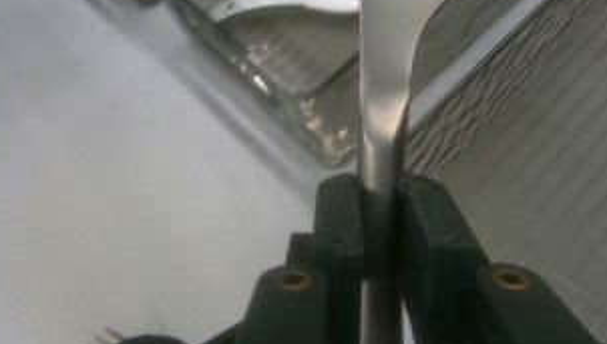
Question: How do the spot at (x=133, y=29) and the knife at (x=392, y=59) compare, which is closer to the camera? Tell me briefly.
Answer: The closer one is the knife at (x=392, y=59).

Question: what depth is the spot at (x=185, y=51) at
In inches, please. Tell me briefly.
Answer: It's 12.0 in away.

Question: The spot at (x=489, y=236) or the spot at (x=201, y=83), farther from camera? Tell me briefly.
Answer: It's the spot at (x=201, y=83).

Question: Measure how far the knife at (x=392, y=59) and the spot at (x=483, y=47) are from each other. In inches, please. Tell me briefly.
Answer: Roughly 8.1 in.

